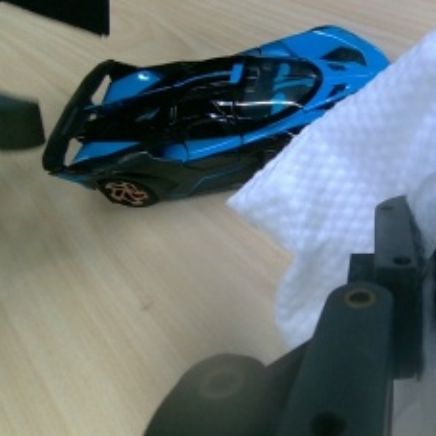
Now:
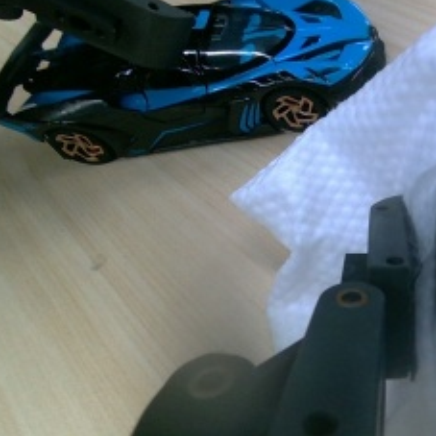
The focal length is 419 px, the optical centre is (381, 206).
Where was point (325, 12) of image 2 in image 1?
[350, 59]
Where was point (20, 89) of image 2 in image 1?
[73, 142]
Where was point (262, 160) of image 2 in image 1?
hidden
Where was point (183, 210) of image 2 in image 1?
[222, 252]
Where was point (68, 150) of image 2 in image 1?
[116, 196]
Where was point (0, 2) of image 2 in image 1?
moved
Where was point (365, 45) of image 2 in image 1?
hidden
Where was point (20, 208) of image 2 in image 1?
[74, 249]
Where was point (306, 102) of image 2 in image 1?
hidden
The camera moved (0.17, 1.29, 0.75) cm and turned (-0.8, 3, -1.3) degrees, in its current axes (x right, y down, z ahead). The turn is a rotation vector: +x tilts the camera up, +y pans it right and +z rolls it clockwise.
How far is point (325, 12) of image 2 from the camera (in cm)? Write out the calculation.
Same point in image 1: (350, 59)
Lens distortion: small
Corrected for the turn = (350, 59) rotated by (0.8, -3, 1.3) degrees = (331, 51)
Disparity in y = 51 − 12 = 39 px
Pixels from centre = 51 − 206 = -155 px
Depth = (focal length × move down − pixels from centre × move ahead) / disparity = (419 × 1.29 − (-155) × 0.75) / 39 = (540.51 − (-116.25)) / 39 = 656.76 / 39 = 16.8 cm
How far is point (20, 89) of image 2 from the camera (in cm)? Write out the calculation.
Same point in image 1: (73, 142)
Lens distortion: too large to triangulate
Depth by eye ≈ 16.6 cm
